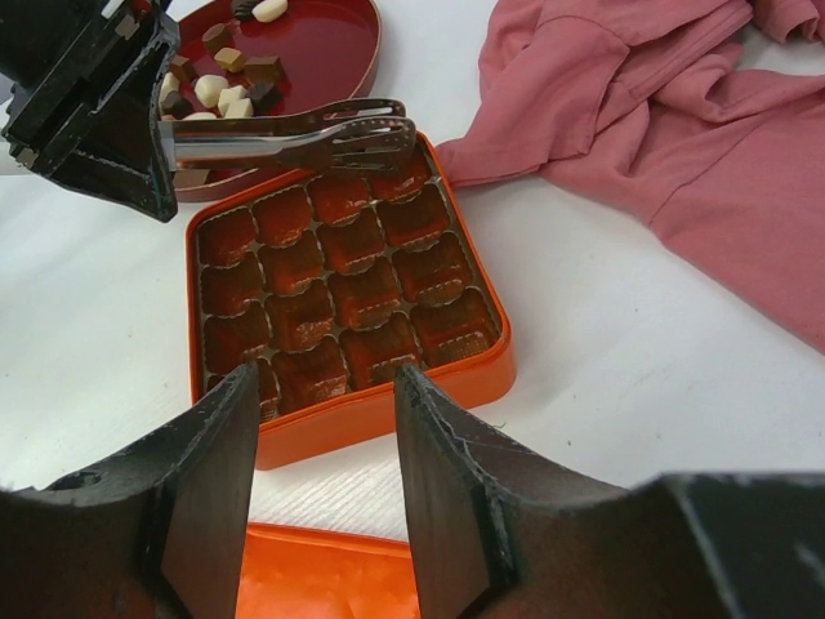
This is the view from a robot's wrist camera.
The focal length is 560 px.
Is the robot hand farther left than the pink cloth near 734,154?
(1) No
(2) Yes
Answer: 2
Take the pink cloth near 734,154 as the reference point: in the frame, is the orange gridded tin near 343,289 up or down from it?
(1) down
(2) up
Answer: 1
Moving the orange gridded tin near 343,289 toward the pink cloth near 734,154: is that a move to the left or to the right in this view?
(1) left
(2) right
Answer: 2
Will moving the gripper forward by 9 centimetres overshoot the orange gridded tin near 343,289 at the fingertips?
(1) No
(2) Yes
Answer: 1
